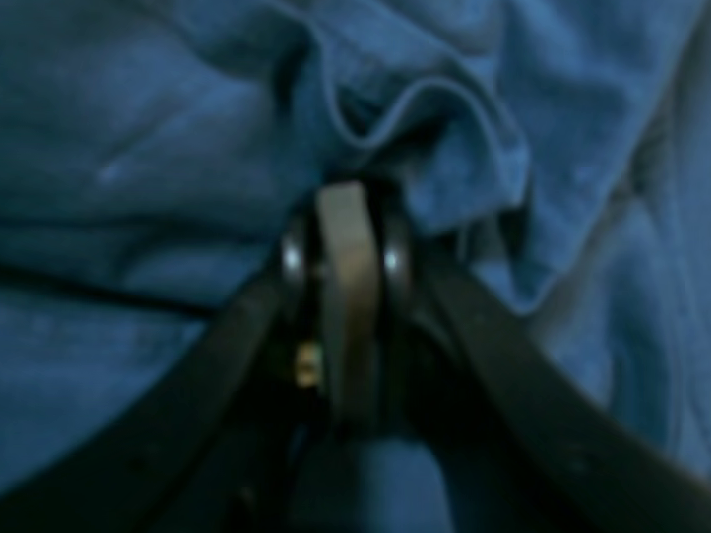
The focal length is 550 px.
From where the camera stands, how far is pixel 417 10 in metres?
0.105

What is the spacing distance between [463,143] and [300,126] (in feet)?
0.103

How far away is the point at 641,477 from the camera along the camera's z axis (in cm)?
5.4

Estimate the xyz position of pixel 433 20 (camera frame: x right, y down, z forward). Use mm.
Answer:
(15, -48, 106)

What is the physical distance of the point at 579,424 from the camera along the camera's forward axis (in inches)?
2.40

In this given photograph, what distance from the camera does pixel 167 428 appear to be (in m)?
0.061

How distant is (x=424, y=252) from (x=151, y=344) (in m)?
0.059

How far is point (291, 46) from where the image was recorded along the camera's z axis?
10.2 centimetres

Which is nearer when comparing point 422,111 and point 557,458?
point 557,458

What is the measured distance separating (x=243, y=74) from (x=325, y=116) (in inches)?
0.71

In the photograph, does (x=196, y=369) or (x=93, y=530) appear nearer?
(x=93, y=530)

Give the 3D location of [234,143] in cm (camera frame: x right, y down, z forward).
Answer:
(-2.2, -2.3, 10.2)

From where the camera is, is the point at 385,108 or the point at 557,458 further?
the point at 385,108

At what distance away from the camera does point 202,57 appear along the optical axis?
10.2 centimetres

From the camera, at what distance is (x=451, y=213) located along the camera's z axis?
4.14 inches

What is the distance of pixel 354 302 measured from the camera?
0.300ft

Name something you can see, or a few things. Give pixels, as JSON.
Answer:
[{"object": "t-shirt", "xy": [26, 112]}]

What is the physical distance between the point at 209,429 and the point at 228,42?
0.234 feet
